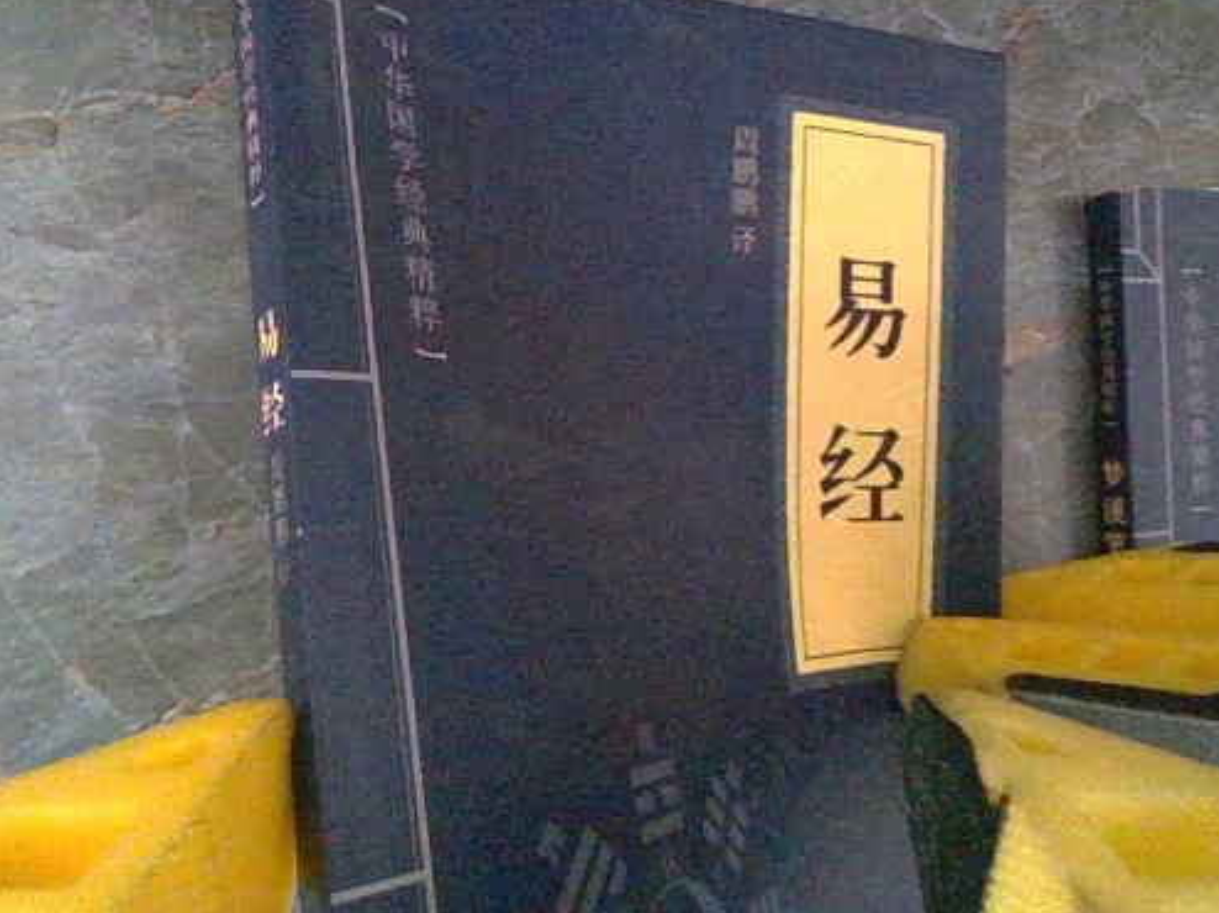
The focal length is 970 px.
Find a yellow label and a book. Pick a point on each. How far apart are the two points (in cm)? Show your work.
Yellow label: pixel (864, 257), depth ≈ 16.2 cm
Book: pixel (630, 277), depth ≈ 14.2 cm
Difference in the image plane ≈ 4.0 cm
Depth difference = 16.2 - 14.2 = 2.0 cm
Total distance = √(difference in the image plane² + depth difference²) = √(4.0² + 2.0²) = 4.5 cm
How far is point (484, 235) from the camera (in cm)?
12.9
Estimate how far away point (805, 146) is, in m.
0.158
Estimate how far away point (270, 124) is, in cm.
10.8
